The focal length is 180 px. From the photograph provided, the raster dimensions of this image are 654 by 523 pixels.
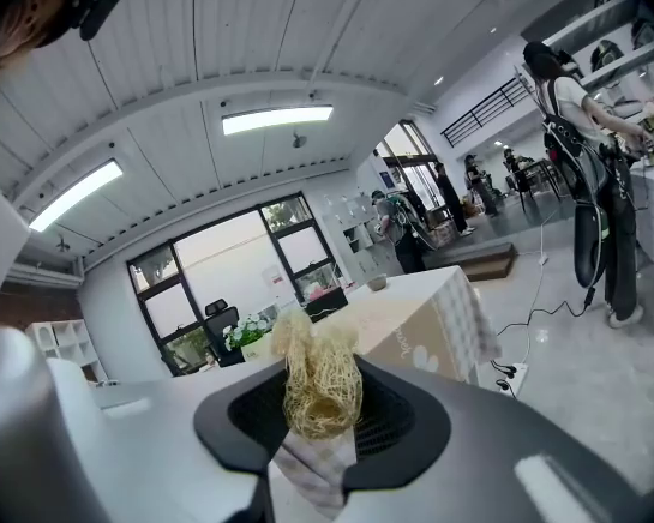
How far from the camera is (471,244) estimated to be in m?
2.61

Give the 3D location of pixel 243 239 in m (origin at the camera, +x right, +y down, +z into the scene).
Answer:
(-1.525, -0.411, 3.111)

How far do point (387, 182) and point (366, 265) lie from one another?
2492 mm

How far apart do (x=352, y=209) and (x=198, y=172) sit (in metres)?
2.47

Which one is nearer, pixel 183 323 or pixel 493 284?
pixel 493 284

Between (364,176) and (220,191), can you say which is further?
(364,176)

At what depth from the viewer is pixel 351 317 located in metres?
0.68

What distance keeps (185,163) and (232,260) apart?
67.61 inches

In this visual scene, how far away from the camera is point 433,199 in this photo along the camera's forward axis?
4.71m

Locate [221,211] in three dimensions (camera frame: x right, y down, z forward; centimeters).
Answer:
(-185.6, -88.8, 288.3)

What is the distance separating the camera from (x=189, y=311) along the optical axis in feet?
8.38

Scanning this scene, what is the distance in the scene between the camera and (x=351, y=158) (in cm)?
370.7

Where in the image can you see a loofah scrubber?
[321,383]

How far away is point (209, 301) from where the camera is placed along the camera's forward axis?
2.71m

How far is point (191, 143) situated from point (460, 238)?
4.68 m

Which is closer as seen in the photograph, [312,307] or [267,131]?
[312,307]

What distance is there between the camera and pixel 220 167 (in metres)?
2.23

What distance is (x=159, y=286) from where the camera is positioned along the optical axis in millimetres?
2427
